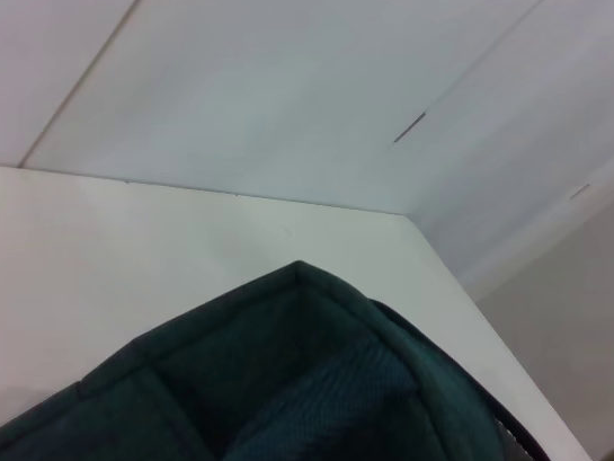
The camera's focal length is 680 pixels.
The point at (534,24) — depth? Measure in centimeters. Digits only.
=> 65.6
What's the distance to the point at (373,3) from the camera position? Measure in centimeters. Digits only.
=> 50.1
If you measured from the camera, would the point at (148,212) or the point at (23,85) be closer?
=> point at (23,85)
Less than 100 centimetres between the lens and the point at (605,277)? (yes/no)
=> no
What's the distance to the point at (411,109) from the camera position? Measure in centimeters. Digits only.
=> 67.5
What's the range from the camera to the point at (445,236)? Measure in centimeters. Digits only.
=> 110.3
